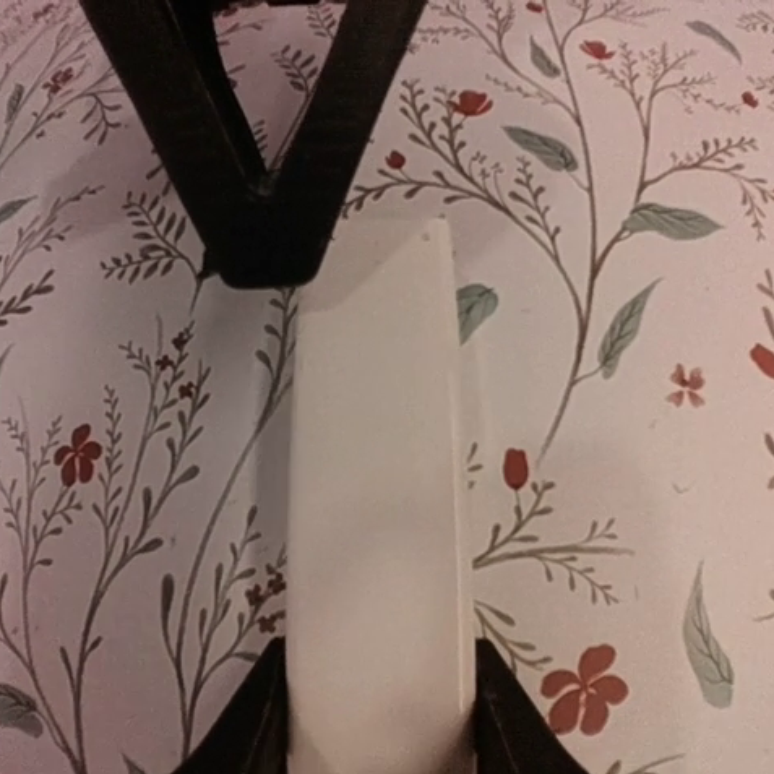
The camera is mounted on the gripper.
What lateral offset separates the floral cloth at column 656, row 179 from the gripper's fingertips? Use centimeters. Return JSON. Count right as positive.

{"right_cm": 7.6}

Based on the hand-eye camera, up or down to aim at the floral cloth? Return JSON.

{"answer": "up"}

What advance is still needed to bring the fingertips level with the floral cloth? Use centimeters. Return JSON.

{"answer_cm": 8.2}

